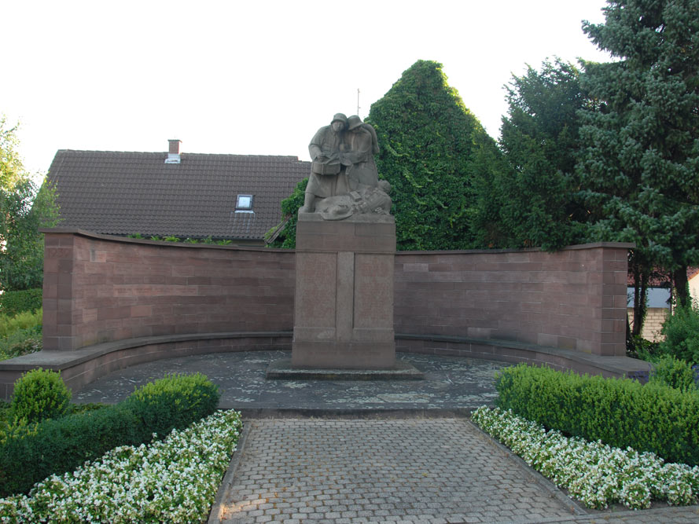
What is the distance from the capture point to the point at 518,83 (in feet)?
42.1

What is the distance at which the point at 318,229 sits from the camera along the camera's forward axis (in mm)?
10155

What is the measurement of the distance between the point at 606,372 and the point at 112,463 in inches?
282

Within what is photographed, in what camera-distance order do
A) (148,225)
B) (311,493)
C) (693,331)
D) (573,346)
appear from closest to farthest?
(311,493)
(693,331)
(573,346)
(148,225)

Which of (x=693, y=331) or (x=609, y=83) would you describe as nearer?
(x=693, y=331)

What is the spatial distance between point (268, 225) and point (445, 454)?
18930mm

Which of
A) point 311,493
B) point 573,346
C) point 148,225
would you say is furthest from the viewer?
point 148,225

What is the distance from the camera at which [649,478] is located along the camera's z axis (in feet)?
16.2

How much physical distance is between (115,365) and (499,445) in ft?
23.8

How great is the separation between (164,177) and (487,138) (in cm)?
1800

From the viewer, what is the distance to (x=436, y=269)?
13.8 meters

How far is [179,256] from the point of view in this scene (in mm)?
12825

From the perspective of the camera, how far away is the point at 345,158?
10587 mm

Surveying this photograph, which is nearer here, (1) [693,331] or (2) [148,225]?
(1) [693,331]

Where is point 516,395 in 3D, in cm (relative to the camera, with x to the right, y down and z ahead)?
(213, 170, 692)

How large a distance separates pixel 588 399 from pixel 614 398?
10.6 inches

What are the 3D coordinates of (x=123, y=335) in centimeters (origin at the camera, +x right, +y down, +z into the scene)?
(-460, 149, 1117)

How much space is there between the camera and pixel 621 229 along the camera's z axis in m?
11.0

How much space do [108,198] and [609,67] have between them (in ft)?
69.1

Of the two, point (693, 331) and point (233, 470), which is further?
point (693, 331)

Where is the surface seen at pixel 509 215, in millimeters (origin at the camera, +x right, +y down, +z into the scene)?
(3474, -1005, 11799)

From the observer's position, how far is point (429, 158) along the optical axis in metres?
17.4

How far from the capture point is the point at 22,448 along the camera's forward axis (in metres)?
4.48
